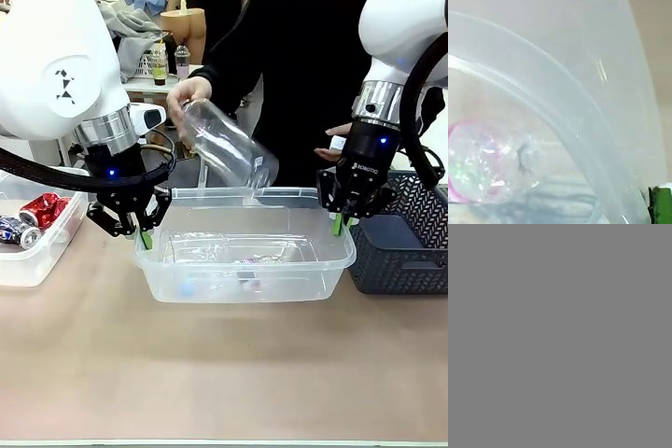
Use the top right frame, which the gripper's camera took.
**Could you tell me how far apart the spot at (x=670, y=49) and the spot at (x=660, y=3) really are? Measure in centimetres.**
4.2

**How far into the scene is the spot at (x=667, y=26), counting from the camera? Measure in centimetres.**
29.2

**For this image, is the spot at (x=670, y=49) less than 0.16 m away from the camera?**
No.

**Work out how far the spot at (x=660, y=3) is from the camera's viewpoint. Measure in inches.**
11.0

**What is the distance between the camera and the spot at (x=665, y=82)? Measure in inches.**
13.0

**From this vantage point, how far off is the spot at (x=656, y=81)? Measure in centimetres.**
33.4

